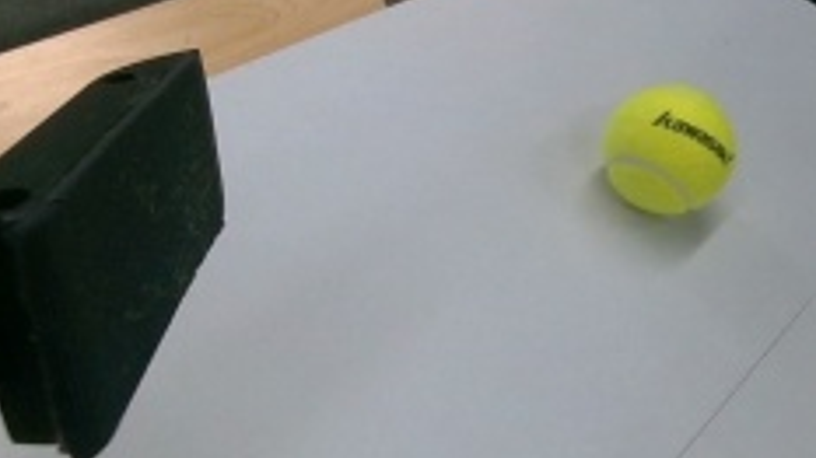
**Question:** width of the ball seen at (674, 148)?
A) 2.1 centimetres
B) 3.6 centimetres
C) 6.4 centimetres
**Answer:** C

